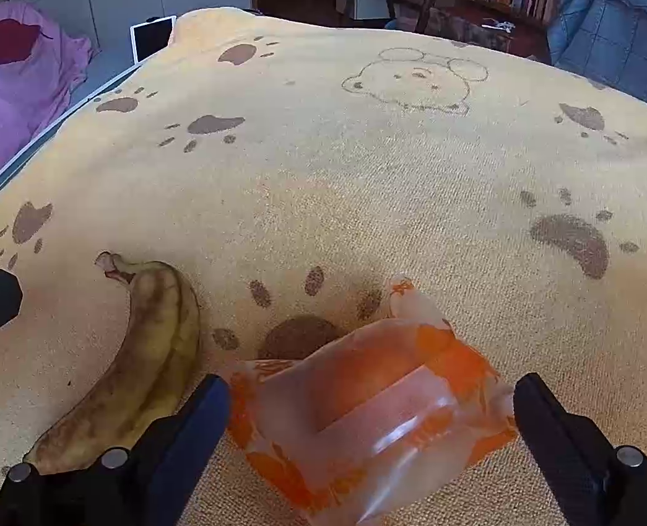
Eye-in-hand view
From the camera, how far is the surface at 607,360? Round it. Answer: Its depth is about 13 centimeters.
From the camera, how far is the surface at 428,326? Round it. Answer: Its depth is about 10 centimeters.
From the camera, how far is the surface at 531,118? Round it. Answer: Its depth is about 24 centimeters.
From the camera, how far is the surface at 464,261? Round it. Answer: Its depth is about 16 centimeters.
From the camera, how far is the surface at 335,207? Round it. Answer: Its depth is about 19 centimeters.
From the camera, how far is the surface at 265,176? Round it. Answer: Its depth is about 21 centimeters.
